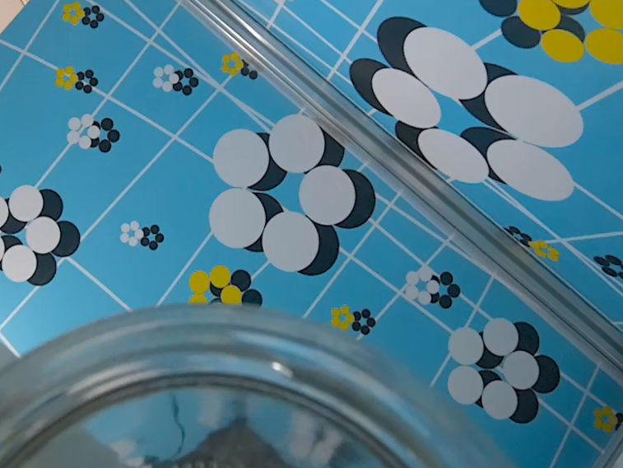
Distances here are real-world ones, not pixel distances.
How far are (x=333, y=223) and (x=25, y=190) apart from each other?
1.444 ft

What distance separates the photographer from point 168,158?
2.512 ft

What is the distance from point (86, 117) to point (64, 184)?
0.098 m

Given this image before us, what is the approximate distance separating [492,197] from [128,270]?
0.475 meters

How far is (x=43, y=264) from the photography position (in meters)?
0.716

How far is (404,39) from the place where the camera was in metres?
0.628

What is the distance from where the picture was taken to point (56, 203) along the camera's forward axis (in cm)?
72.8

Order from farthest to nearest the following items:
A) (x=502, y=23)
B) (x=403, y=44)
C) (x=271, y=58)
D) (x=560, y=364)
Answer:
(x=560, y=364), (x=271, y=58), (x=403, y=44), (x=502, y=23)

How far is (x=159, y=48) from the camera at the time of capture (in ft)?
2.557

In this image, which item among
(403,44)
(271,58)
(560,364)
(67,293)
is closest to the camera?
(403,44)

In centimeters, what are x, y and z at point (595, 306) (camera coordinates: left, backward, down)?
(-34.2, -81.3, 8.6)

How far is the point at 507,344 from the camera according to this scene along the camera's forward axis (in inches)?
32.79

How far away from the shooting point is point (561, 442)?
83.5 centimetres

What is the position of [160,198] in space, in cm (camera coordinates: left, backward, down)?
(21.5, -75.8, -4.7)

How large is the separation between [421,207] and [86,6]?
55.5cm

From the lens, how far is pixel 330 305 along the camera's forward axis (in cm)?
78.8

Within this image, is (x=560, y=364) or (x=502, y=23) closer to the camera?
(x=502, y=23)

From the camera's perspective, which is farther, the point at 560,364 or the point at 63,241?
the point at 560,364

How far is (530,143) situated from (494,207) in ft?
0.481

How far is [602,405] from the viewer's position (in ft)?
2.802

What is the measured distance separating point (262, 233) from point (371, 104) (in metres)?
0.213

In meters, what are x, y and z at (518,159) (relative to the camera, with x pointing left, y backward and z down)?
(-0.211, -0.670, -0.076)
